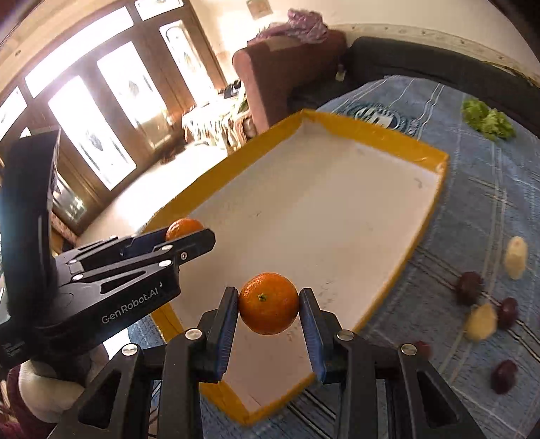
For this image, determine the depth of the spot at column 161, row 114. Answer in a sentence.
The estimated depth of the spot at column 161, row 114 from the camera is 2.481 m.
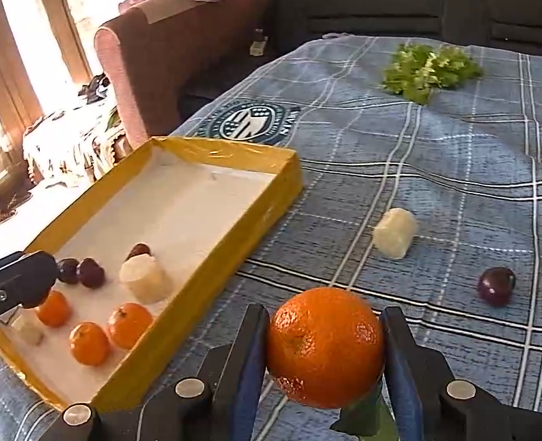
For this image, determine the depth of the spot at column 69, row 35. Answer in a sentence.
The estimated depth of the spot at column 69, row 35 from the camera is 2.784 m.
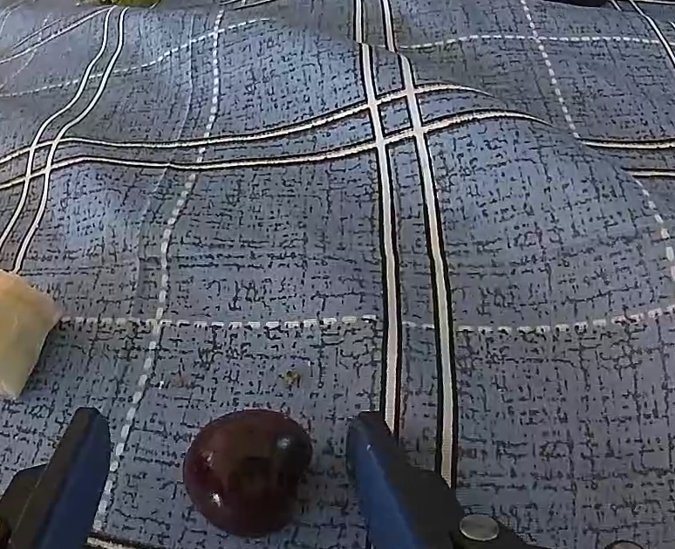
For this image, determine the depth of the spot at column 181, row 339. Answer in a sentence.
The estimated depth of the spot at column 181, row 339 from the camera is 0.152 m.
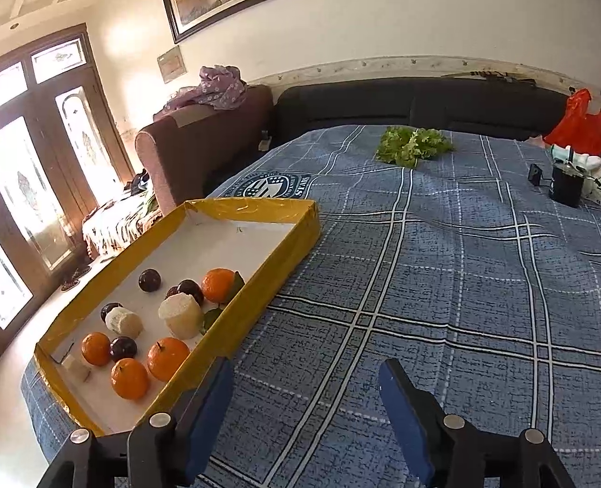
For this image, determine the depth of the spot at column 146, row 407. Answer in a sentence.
The estimated depth of the spot at column 146, row 407 from the camera is 0.186 m.
